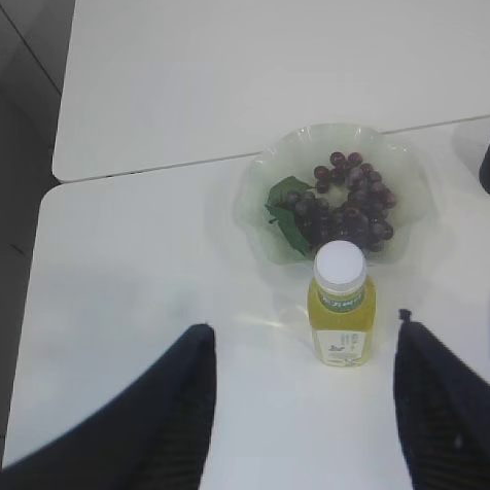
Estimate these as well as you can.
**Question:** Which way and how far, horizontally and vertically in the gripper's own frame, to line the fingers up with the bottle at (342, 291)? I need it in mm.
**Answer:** right by 32mm; down by 115mm

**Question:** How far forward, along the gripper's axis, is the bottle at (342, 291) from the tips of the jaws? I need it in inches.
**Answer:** 9.7in

